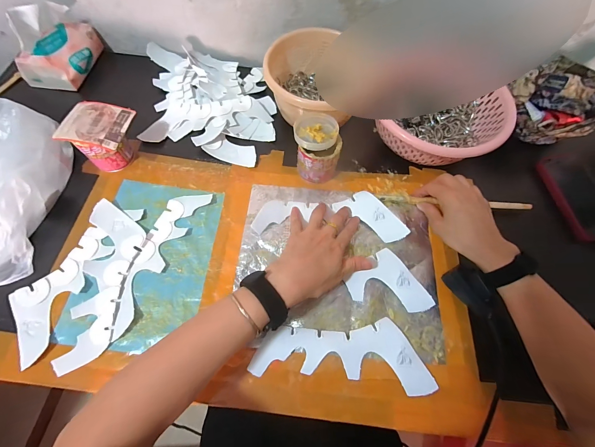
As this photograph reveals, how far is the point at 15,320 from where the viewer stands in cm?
35.9

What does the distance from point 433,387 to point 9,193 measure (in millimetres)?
588

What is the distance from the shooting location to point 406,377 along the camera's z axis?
349mm

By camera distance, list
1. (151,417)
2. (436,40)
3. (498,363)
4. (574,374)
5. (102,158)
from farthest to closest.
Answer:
(436,40), (102,158), (498,363), (574,374), (151,417)

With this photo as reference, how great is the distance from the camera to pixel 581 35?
1.443 ft

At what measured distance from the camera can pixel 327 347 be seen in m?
0.35

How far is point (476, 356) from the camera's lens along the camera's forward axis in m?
0.36

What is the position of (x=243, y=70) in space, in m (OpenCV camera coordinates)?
(-0.107, -0.305, 0.551)

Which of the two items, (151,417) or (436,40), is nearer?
(151,417)

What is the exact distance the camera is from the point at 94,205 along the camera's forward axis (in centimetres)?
41.8

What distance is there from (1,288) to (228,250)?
0.30 metres

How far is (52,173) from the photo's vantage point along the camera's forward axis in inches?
16.20

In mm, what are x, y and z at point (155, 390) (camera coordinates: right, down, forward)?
(-115, 135, 224)

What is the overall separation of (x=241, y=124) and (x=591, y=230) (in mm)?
627

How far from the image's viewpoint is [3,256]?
370 mm

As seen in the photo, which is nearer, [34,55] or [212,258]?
[212,258]

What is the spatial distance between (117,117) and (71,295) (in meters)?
0.26

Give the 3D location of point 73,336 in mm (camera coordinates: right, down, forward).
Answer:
(-288, 146, 356)

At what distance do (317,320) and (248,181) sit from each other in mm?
244

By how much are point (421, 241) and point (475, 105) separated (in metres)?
0.27

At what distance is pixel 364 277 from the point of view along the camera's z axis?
39.6 cm

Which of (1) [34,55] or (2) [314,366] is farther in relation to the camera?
(1) [34,55]

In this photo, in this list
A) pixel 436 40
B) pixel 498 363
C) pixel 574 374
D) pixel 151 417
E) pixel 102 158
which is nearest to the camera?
pixel 151 417
